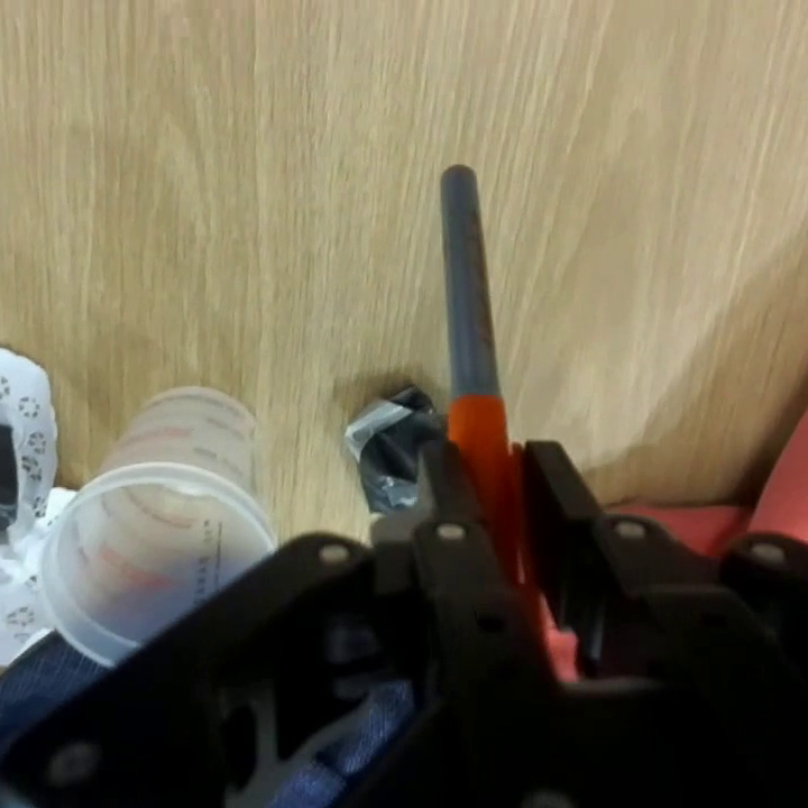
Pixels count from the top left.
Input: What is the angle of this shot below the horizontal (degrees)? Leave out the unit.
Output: 65
